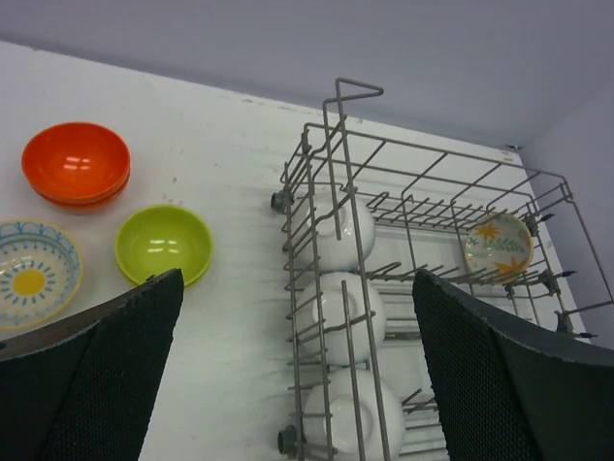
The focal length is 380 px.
### whether the point at <301, 329> is farther from the viewer than the point at <19, 135>
Yes or no?
no

### whether the orange bowls located at <76, 162> is farther from the viewer than the point at <98, 84>
Yes or no?
no

### whether the point at <4, 287> is farther from the viewer than the point at <588, 44>
Yes or no?
no

### whether the point at <180, 199> is farther from the viewer than the point at <511, 329>
Yes or no?
yes

### Give me the direct distance from the point at <180, 199> to the orange bowls located at <76, 162>. Give it in centimeters. A rough figure will do. Don't use digits.
fourteen centimetres

### How distant is the point at <19, 135> from the point at <301, 329> (centimeters)? A rough figure will do. Don't use digits.
forty-six centimetres

